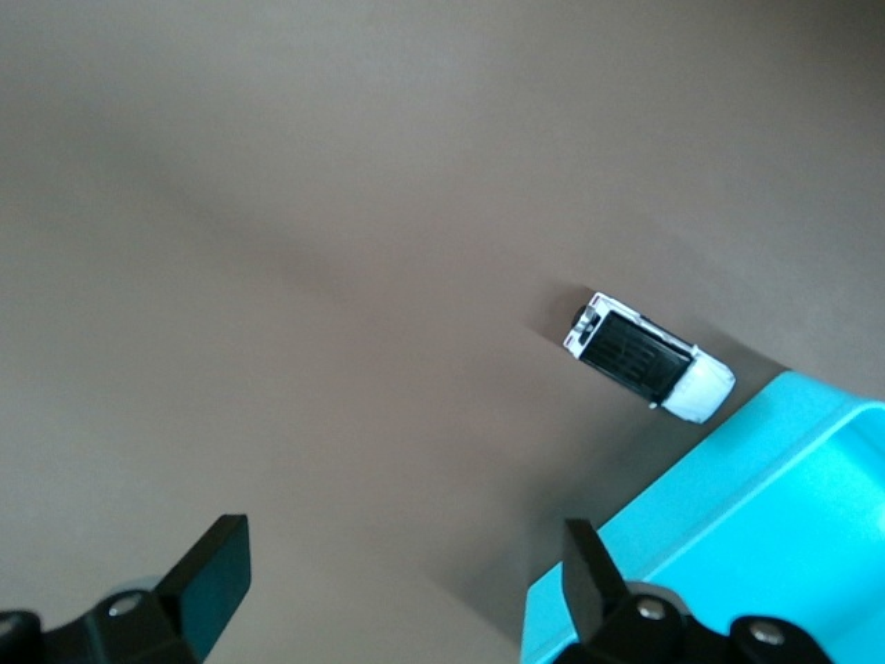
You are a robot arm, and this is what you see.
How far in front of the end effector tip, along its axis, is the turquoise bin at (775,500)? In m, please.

0.229 m

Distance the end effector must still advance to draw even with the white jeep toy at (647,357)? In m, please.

0.202 m

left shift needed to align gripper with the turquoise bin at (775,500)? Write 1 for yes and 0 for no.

0

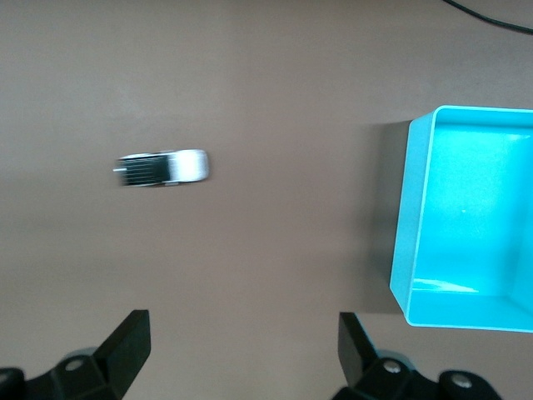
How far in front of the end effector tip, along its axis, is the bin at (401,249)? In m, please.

0.339 m

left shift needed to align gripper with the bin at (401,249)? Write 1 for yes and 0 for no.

0

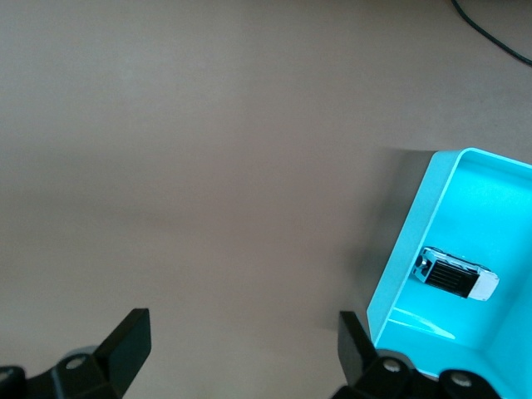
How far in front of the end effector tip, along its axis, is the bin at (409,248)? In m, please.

0.269 m

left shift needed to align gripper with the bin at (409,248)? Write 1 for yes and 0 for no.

0

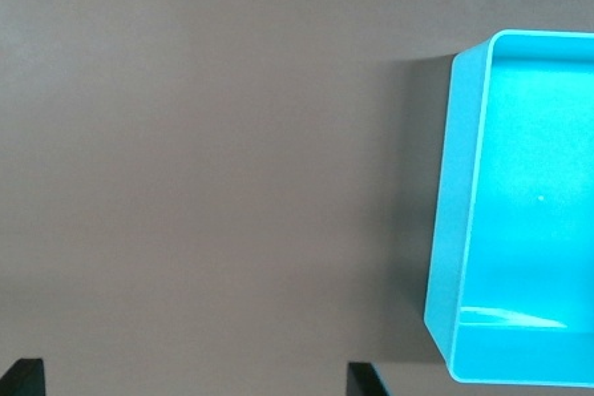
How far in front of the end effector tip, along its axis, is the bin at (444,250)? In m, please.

0.337 m

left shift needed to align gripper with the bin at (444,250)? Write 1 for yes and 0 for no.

0

